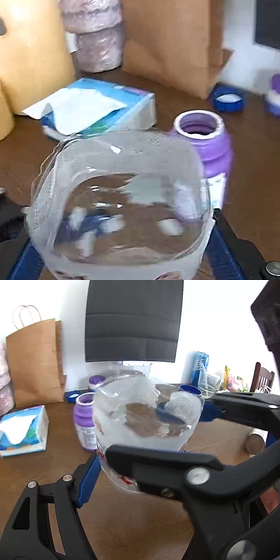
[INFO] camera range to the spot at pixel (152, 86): 0.505 meters
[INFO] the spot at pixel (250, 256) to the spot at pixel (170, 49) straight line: 0.416 meters
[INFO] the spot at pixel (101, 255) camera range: 0.095 meters
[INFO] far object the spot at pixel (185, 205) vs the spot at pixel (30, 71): the spot at pixel (30, 71)
